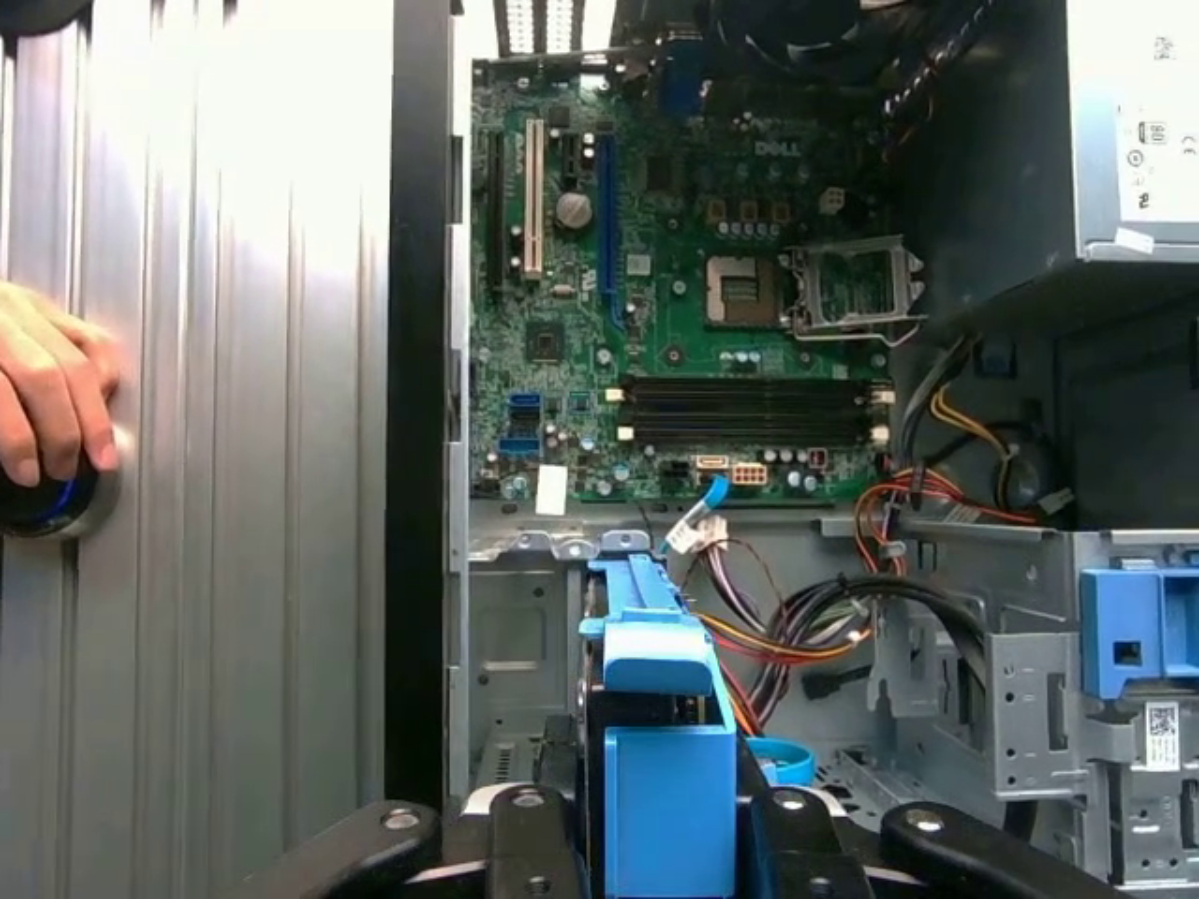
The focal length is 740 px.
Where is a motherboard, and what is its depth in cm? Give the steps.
Location: (697, 285)
Edges: (689, 495), (697, 115)
Size in the image = sqrt((697 - 689)**2 + (495 - 115)**2) = 380 px
Real size ~ 21.7 cm
Depth = focal length * real size / size in the image = 740 * 21.7 / 380 = 42.3 cm
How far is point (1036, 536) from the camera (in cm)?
28.8
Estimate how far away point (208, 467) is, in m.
0.412
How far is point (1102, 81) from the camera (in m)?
0.289
